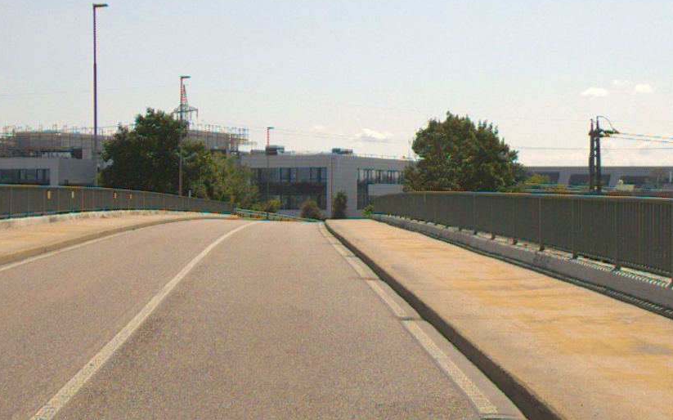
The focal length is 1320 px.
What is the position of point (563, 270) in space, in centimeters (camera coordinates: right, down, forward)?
(336, 85, 1962)

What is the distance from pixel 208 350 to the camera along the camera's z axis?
11.7m

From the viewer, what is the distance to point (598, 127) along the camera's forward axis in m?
71.7

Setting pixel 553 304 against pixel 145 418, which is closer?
pixel 145 418

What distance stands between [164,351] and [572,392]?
14.1 ft

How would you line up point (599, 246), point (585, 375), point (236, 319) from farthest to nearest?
point (599, 246) → point (236, 319) → point (585, 375)

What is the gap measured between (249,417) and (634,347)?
392 cm

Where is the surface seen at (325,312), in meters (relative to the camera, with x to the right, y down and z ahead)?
(-0.12, 1.12, 15.13)

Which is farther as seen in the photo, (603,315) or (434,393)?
(603,315)

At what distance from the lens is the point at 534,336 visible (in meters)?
11.9

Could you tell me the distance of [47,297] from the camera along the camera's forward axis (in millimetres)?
16379

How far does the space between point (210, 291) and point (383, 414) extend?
927 centimetres

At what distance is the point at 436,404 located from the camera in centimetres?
921

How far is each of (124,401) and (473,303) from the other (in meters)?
6.53

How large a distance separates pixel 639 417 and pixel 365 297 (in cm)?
948

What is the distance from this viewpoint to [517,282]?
17.8 m

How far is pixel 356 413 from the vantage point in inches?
345

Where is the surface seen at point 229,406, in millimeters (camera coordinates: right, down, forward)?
(-718, 1259, 8902)

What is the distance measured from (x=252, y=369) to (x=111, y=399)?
164 centimetres

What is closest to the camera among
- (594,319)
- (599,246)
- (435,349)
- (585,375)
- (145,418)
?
(145,418)

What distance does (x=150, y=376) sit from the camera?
1028cm

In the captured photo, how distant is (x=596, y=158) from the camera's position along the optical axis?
7264 cm

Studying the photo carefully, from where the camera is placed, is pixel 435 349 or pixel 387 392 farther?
pixel 435 349
